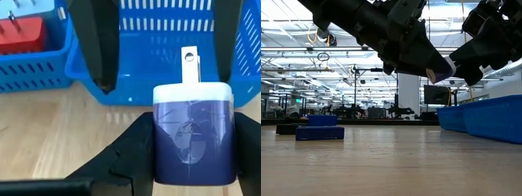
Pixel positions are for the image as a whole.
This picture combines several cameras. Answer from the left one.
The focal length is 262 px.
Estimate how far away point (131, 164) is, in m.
0.065
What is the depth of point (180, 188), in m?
0.186
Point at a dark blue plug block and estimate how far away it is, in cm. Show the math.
Position in the image: (194, 139)
Endpoints: (191, 46), (195, 184)
Size in the image = √((195 − 191)² + (184 − 46)²) = 138 px
Actual size ≈ 4.9 cm
Depth = focal length × actual size ÷ size in the image = 262 × 4.9 ÷ 138 = 9.3 cm
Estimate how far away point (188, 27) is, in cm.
27.2
